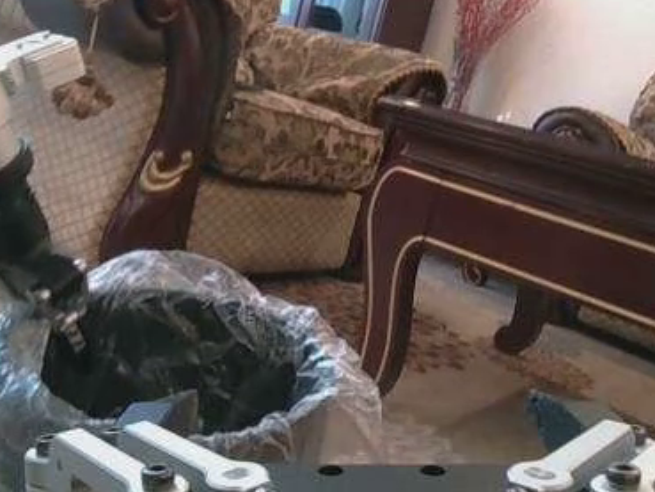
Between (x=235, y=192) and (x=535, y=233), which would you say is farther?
(x=235, y=192)

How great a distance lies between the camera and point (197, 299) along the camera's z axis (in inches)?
20.83

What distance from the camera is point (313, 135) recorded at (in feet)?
5.044

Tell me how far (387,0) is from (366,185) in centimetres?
165.1

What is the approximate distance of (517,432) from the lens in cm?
126.0

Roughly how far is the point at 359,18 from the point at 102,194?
2.325 metres

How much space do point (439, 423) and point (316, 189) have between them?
716 millimetres

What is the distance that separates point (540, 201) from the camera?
3.205 feet

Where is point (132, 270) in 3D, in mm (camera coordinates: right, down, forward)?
(-151, 19, 538)

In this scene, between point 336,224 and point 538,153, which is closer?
point 538,153

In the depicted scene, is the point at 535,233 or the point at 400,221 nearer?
the point at 535,233

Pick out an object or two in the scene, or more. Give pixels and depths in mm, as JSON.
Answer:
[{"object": "bin", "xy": [171, 345], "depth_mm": 529}]

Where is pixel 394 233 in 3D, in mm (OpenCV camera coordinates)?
(109, -20, 1121)

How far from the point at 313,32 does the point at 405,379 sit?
1191mm

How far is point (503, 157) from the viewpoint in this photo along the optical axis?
1001mm

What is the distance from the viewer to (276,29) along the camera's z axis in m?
2.175

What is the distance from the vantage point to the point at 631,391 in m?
1.690

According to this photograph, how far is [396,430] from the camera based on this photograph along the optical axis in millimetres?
1135
